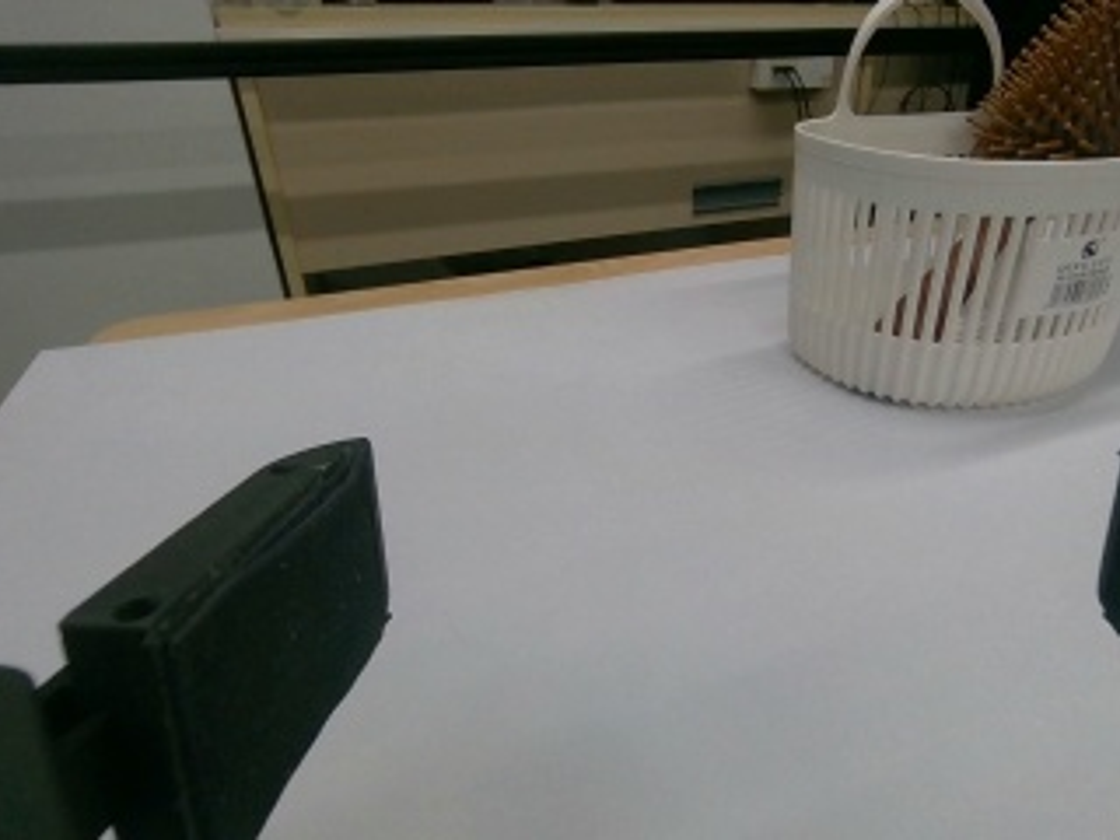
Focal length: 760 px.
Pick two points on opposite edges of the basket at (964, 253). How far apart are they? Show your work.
Real span ≈ 14.9 cm
Opposite edges: (795, 156), (1118, 316)
Apparent span = sqrt((1118 - 795)^2 + (316 - 156)^2) = 360 px
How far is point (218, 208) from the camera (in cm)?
122.5
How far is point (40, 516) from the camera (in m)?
0.252
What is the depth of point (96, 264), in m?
1.176
